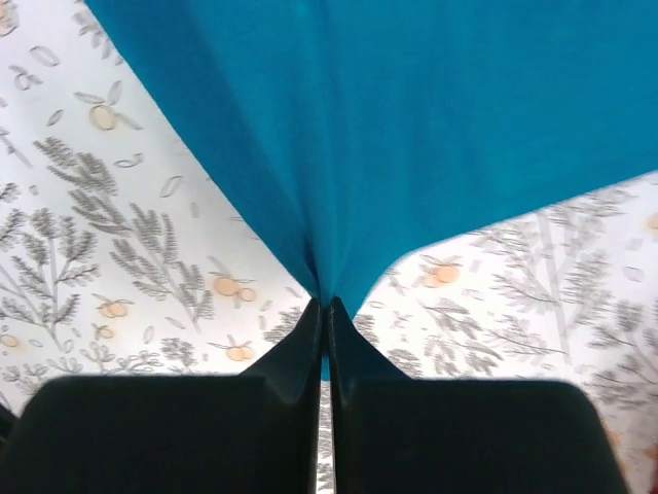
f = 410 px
Of point (99, 401) and the teal-blue cloth @ (411, 124), the one sitting further away is the teal-blue cloth @ (411, 124).
Of point (97, 245) and point (467, 445), the one sitting further away is point (97, 245).
Of point (321, 87) and point (585, 192), the one sitting further away is point (585, 192).
Of point (387, 185) and point (177, 58), the one sitting further away is point (387, 185).
The Euclidean distance from point (321, 87) to the teal-blue cloth @ (411, 124) measures 3.7 cm.
The distance from point (99, 401) to point (467, 445) is 2.9 cm.
